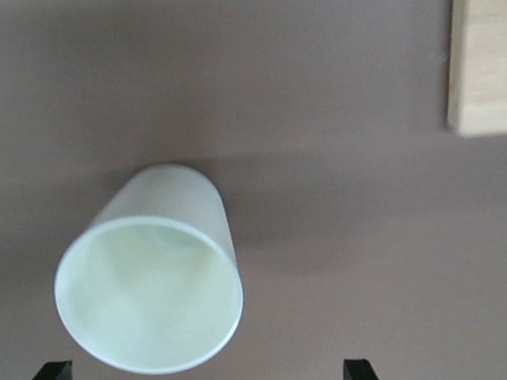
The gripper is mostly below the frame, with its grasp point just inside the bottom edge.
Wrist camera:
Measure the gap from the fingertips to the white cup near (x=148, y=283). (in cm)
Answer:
Approximately 10.4 cm
